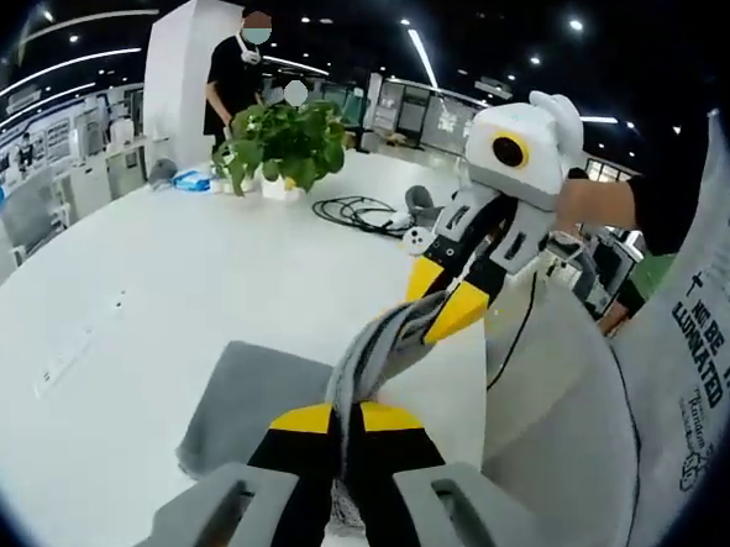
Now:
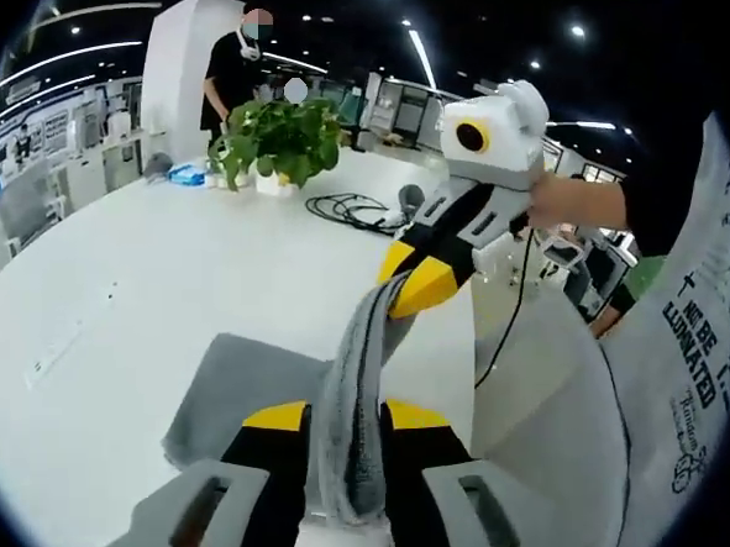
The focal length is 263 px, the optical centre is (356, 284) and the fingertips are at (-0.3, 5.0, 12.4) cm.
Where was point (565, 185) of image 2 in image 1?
[576, 189]
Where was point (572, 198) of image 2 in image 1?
[584, 201]
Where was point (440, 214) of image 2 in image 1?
[464, 227]
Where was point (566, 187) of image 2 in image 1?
[577, 190]
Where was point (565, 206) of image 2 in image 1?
[578, 211]
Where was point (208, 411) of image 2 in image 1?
[222, 419]
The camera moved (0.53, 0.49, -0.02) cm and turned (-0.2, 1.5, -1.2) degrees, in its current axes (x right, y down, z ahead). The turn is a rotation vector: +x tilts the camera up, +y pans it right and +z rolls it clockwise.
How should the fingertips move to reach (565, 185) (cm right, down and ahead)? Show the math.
In image 1: (576, 189)
Lens distortion: too large to triangulate
Depth by eye ≈ 16.7 cm
Right of the camera ≈ 18.8 cm
Down from the camera ≈ -8.9 cm
From the fingertips = (right, down, depth) − fingertips = (18.8, -8.9, 16.7) − (-0.3, 5.0, 12.4) = (19.1, -13.9, 4.3) cm
Is that point where the fingertips would close? no
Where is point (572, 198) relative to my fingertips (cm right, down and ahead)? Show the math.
In image 1: (584, 201)
Lens distortion: too large to triangulate
Depth by eye ≈ 16.8 cm
Right of the camera ≈ 19.8 cm
Down from the camera ≈ -7.9 cm
From the fingertips = (right, down, depth) − fingertips = (19.8, -7.9, 16.8) − (-0.3, 5.0, 12.4) = (20.1, -12.9, 4.4) cm
Is that point where the fingertips would close? no
